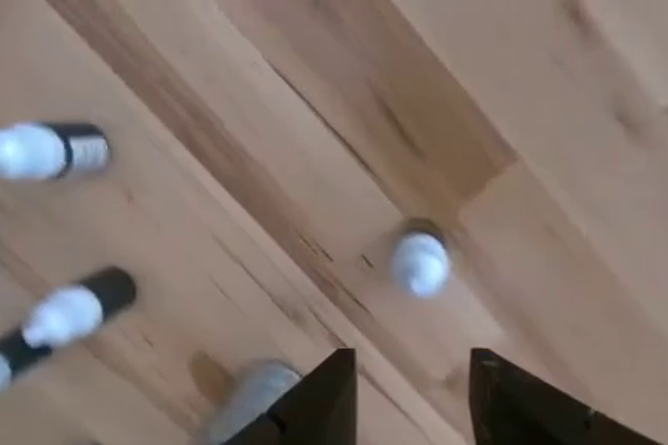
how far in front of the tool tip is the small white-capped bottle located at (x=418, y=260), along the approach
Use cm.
4.3 cm

